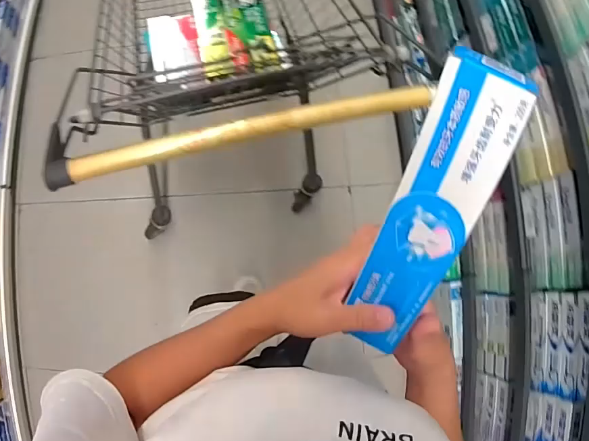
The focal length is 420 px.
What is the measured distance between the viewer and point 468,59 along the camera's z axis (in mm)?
189

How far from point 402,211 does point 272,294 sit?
0.466 ft

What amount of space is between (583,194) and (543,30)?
349 millimetres

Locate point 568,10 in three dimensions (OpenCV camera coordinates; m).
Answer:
(0.553, -0.391, 0.608)

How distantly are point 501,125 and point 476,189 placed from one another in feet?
0.13

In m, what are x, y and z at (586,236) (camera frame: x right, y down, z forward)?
(0.575, 0.047, 0.667)

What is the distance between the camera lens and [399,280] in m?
0.28

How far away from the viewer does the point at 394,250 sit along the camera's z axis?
26.6 centimetres

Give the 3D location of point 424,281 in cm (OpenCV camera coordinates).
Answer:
(8.7, 4.2, 26.8)

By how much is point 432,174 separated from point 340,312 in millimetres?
129

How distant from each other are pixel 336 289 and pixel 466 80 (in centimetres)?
18.7

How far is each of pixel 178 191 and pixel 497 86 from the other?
1.26 m

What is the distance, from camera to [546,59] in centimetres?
71.9

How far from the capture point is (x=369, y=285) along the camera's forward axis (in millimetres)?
292

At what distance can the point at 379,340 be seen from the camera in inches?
12.31

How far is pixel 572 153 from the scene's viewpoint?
0.69m

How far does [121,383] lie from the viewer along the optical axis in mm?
334

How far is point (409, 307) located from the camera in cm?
28.6
